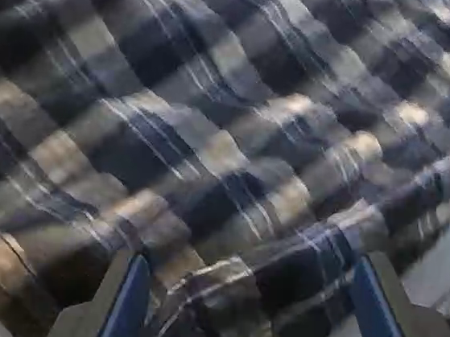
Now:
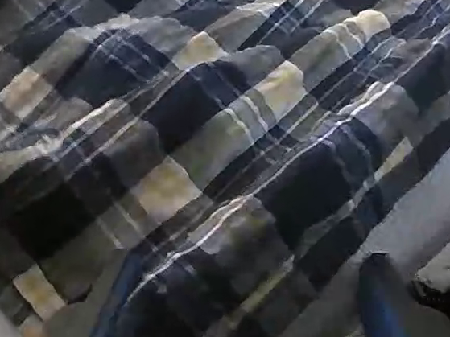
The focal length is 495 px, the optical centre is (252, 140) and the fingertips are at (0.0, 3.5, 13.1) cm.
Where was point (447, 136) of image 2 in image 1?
[410, 253]
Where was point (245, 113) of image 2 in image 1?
[259, 220]
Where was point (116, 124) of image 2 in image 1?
[158, 220]
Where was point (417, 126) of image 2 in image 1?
[386, 244]
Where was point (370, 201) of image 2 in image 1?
[340, 296]
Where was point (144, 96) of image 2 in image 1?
[179, 195]
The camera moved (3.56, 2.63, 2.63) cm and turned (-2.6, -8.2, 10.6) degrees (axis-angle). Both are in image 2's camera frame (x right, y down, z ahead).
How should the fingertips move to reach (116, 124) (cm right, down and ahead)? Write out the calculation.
Same point in image 1: (158, 220)
Lens distortion: small
Without the rotation = (158, 220) rotated by (2.6, 8.2, -10.6) degrees = (244, 205)
Shift in x = 244 - 116 = 128 px
Pixels from centre = 244 - 252 = -8 px
Depth = (focal length * move right - pixels from centre * move ahead) / shift = (495 * 3.56 - (-8) * 2.63) / 128 = (1762.2 - (-21.04)) / 128 = 1783.24 / 128 = 13.9 cm
Right of the camera = (x - centre x) * depth / focal length = (116 - 252) * 13.9 / 495 = -3.8 cm
Down from the camera = (y - centre y) * depth / focal length = (124 - 140) * 13.9 / 495 = -0.4 cm
From the fingertips = (right, down, depth) - fingertips = (-3.8, -0.4, 13.9) - (0.0, 3.5, 13.1) = (-3.8, -3.9, 0.8) cm
Between the fingers? no
